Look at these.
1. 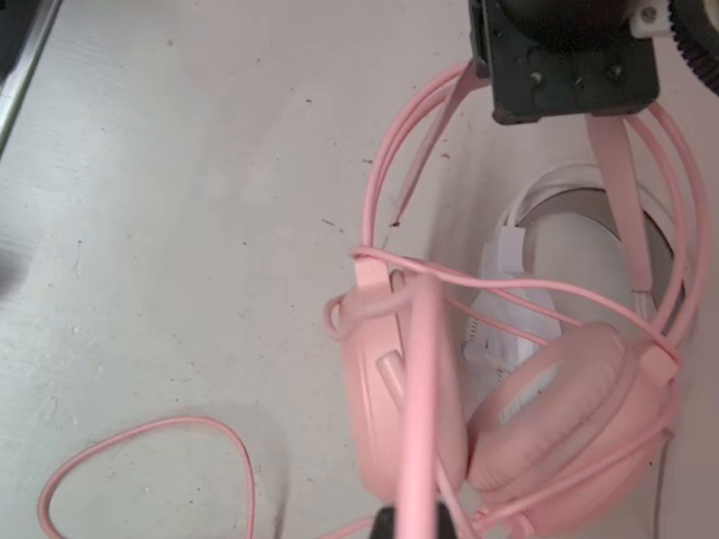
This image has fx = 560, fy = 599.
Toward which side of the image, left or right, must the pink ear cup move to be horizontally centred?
left

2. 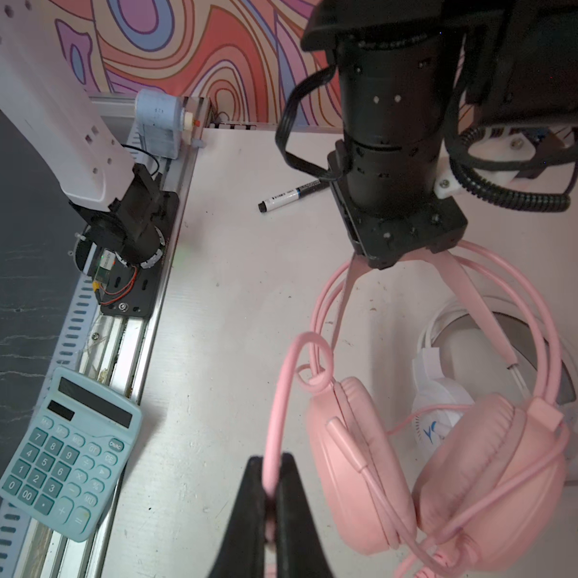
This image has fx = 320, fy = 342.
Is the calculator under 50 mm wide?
no

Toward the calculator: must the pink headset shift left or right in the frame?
left

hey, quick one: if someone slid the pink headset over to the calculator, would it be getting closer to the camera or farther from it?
farther

